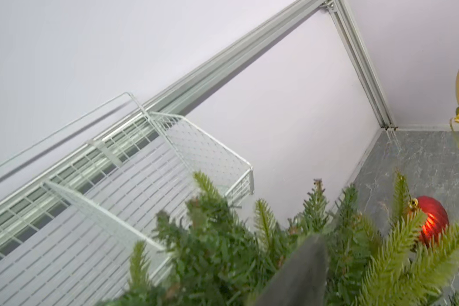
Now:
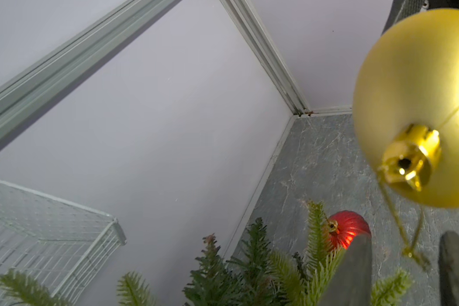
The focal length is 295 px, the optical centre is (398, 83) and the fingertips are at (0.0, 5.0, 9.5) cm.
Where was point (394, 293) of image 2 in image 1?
out of view
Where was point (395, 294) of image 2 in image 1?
out of view
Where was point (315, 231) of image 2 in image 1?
[398, 201]
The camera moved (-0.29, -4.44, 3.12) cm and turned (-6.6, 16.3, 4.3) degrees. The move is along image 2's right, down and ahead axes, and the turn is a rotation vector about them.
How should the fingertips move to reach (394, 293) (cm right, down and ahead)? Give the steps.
In image 1: out of view, so can't triangulate
Depth by eye ≈ 16.9 cm
Right of the camera ≈ -0.3 cm
Down from the camera ≈ 11.3 cm
Offset = (right, down, depth) - fingertips = (-0.3, 11.3, 16.9) - (0.0, 5.0, 9.5) = (-0.3, 6.3, 7.4) cm
Is that point where the fingertips would close? no
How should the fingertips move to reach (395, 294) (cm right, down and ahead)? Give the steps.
In image 1: out of view, so can't triangulate
Depth by eye ≈ 16.9 cm
Right of the camera ≈ -0.2 cm
Down from the camera ≈ 11.4 cm
Offset = (right, down, depth) - fingertips = (-0.2, 11.4, 16.9) - (0.0, 5.0, 9.5) = (-0.2, 6.4, 7.4) cm
Is that point where the fingertips would close? no
